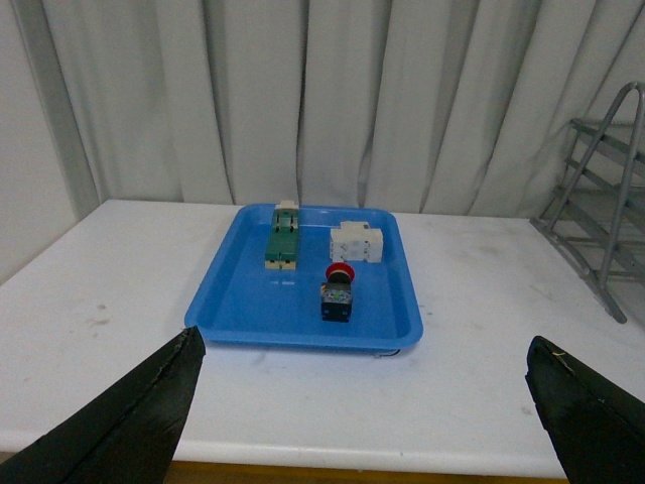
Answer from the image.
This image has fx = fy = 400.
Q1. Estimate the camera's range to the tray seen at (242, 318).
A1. I'd say 0.489m.

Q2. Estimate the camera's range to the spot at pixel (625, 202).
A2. I'd say 0.521m.

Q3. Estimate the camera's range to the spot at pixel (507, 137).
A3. I'd say 0.641m.

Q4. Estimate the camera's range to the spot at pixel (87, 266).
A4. I'd say 0.572m.

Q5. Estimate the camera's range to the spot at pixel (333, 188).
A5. I'd say 0.705m.

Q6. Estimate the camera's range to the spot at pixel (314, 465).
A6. I'd say 0.350m.

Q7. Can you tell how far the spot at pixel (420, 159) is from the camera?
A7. I'd estimate 0.669m.

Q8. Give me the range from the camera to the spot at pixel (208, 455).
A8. Its depth is about 0.347m.

